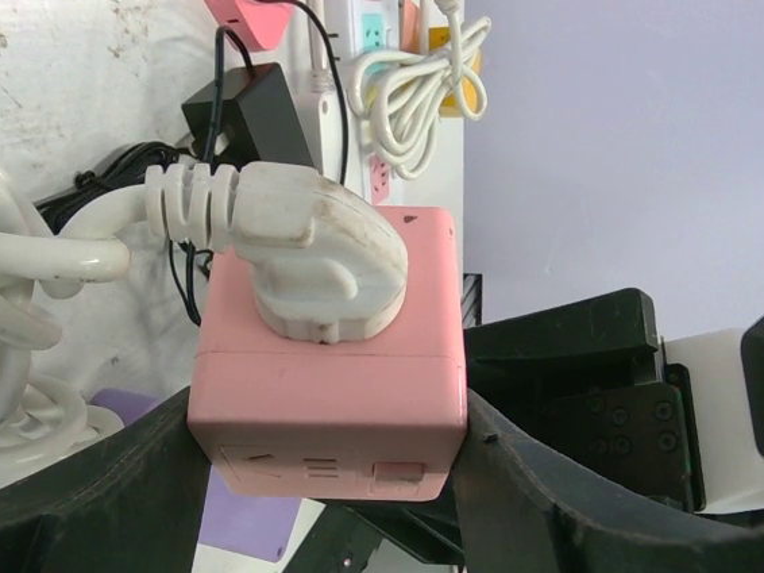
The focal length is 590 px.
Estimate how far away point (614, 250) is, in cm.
76.3
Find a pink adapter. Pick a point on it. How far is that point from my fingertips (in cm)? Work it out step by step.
Where the fingertips would meet: at (330, 398), depth ≈ 14.9 cm
Pink adapter: at (319, 419), depth ≈ 11.7 cm
Forward = object depth - fingertip depth = 11.7 - 14.9 = -3.2 cm
Right of the fingertips ≈ -0.1 cm
Down from the fingertips ≈ 0.1 cm
Total distance = √(forward² + right² + down²) = √((-3.2)² + (-0.1)² + 0.1²) = 3.2 cm
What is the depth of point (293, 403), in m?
0.12
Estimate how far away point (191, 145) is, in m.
0.27
